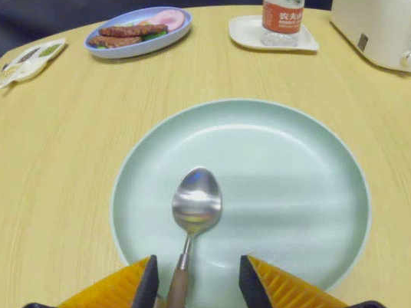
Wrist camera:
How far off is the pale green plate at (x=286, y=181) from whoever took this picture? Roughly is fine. Approximately 198 millimeters.
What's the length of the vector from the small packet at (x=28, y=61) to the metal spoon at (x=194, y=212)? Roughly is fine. Close to 512 millimeters.
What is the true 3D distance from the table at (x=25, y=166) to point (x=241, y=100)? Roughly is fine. Just about 257 millimeters.
